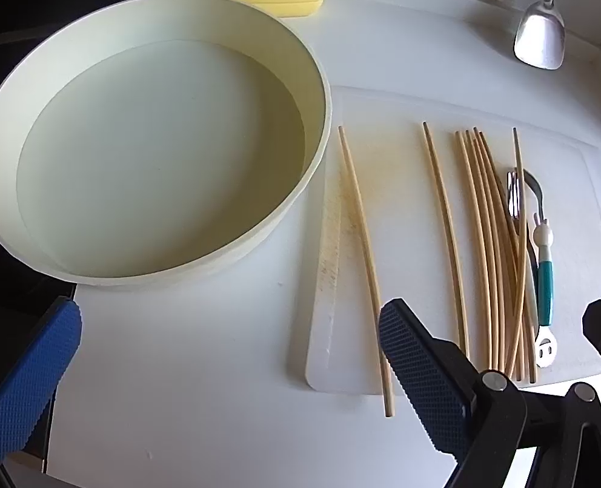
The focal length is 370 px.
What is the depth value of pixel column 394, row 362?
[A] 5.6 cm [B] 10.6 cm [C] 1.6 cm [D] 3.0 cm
B
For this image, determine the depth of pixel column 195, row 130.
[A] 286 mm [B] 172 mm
A
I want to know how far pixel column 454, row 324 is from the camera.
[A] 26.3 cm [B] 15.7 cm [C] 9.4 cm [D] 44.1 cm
A
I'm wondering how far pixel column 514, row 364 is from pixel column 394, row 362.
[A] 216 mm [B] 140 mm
A
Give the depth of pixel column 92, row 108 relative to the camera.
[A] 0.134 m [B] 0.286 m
B
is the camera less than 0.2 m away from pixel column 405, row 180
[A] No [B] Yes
A
